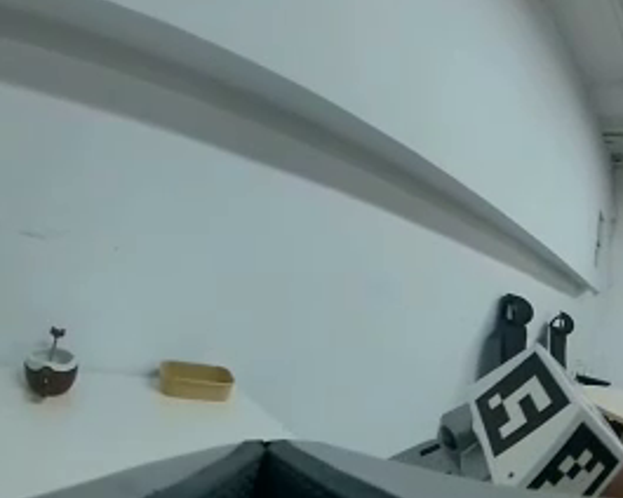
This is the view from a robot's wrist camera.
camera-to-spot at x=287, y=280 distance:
1.01 m
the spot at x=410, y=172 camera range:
1.29 m
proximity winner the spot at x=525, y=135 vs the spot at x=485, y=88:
the spot at x=485, y=88
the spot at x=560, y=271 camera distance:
2.71 m
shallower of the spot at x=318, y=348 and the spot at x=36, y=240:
the spot at x=36, y=240
